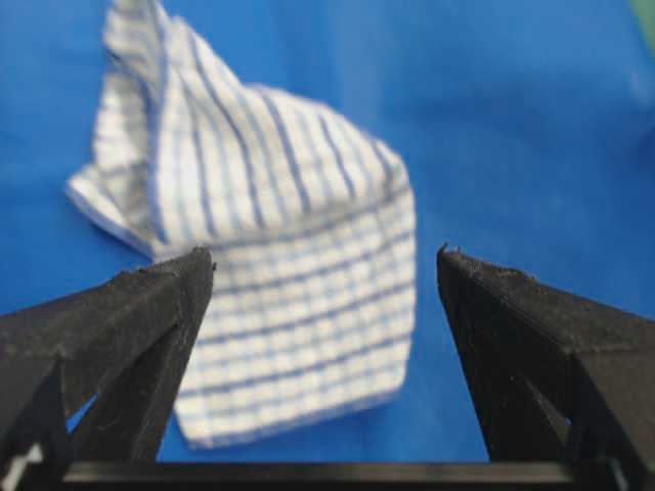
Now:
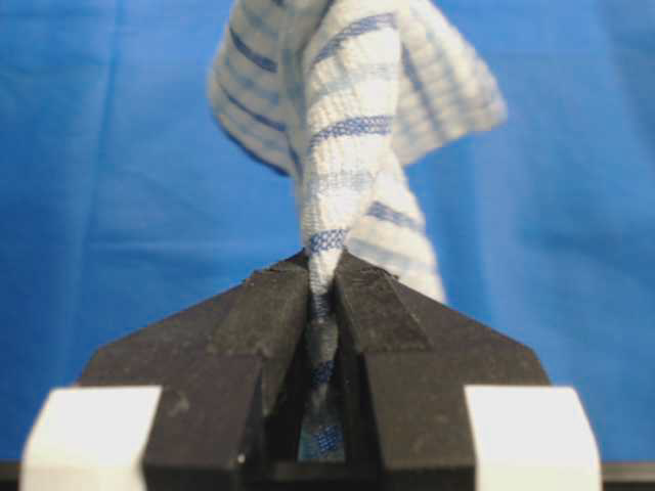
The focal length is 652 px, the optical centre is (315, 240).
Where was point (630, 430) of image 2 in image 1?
hidden
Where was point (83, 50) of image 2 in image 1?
out of view
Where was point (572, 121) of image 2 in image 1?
out of view
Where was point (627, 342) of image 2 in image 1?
[509, 209]
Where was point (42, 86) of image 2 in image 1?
out of view
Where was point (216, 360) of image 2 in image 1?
on the gripper
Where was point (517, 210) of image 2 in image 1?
[374, 74]
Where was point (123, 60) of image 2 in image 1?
out of view
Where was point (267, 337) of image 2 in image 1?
on the gripper
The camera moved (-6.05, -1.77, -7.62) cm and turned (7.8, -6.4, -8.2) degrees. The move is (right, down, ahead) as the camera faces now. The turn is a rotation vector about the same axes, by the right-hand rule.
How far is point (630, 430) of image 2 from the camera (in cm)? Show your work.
In image 1: hidden, so can't triangulate
Depth by eye: about 43.3 cm
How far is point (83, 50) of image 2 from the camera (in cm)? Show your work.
In image 1: out of view, so can't triangulate
Depth by eye: about 61.5 cm
